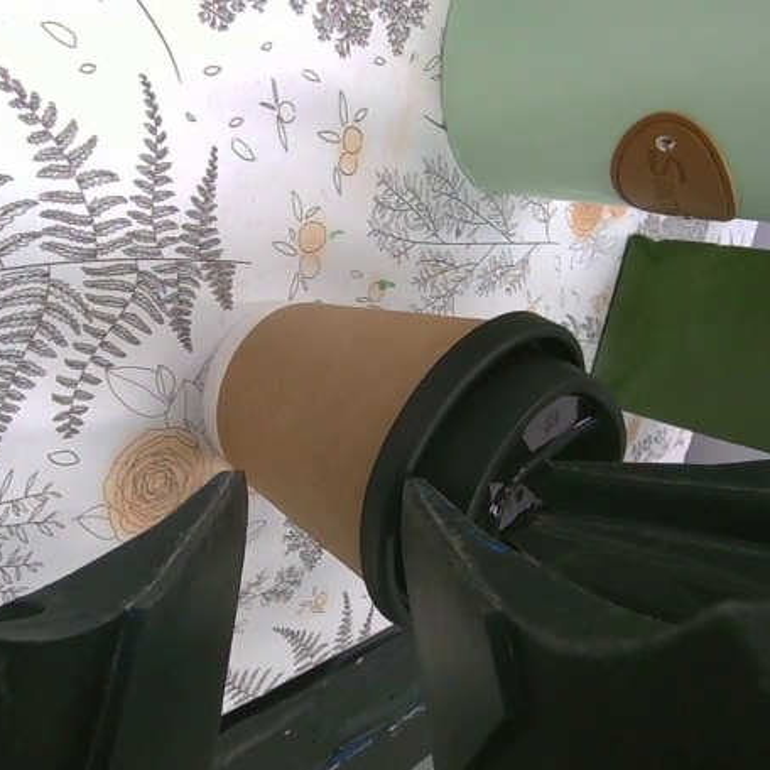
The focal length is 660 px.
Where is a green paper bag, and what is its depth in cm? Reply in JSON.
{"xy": [747, 347], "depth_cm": 37.7}
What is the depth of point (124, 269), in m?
0.185
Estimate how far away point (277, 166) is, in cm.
21.1
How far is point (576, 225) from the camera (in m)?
0.365
